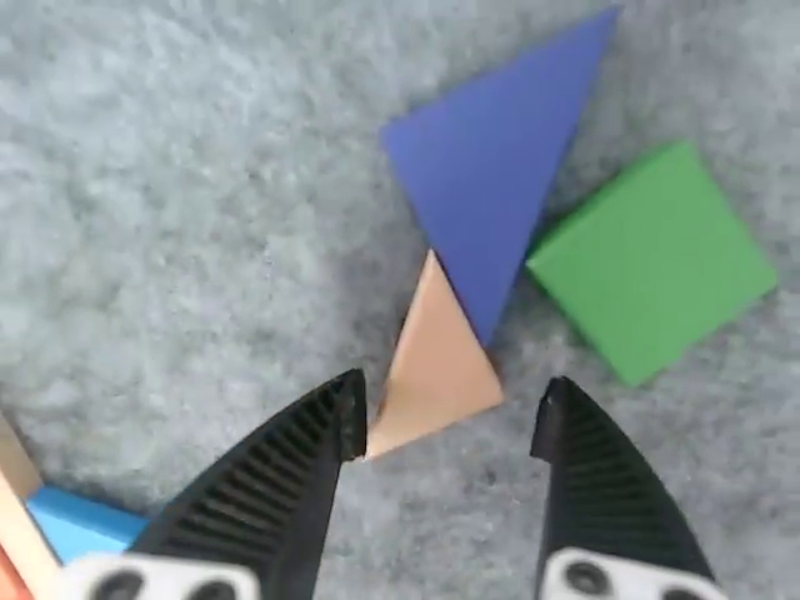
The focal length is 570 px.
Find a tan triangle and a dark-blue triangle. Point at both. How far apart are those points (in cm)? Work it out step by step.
Tan triangle: pixel (434, 365), depth ≈ 12.2 cm
Dark-blue triangle: pixel (500, 164), depth ≈ 11.1 cm
Gap in the image plane ≈ 4.3 cm
Depth gap = 12.2 - 11.1 = 1.1 cm
Straight-line distance = √(gap in the image plane² + depth gap²) = √(4.3² + 1.1²) = 4.4 cm
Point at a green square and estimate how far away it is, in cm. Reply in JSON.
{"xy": [650, 261], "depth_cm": 11.2}
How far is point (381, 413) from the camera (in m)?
0.13
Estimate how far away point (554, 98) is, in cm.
10.8
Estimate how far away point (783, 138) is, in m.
0.11
